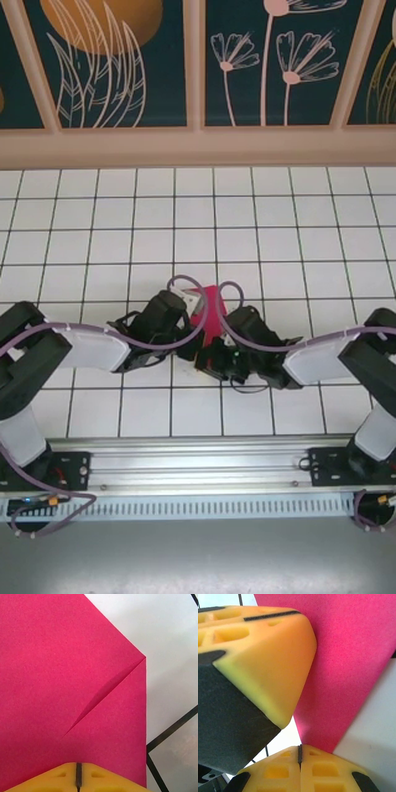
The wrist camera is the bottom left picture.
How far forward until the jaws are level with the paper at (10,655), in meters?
The forward distance from the fingertips along the gripper's pointing direction to the paper at (10,655) is 0.025 m.

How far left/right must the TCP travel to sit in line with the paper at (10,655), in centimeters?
I need to move sideways to line up with the paper at (10,655), and the move is 3.0 cm to the left.

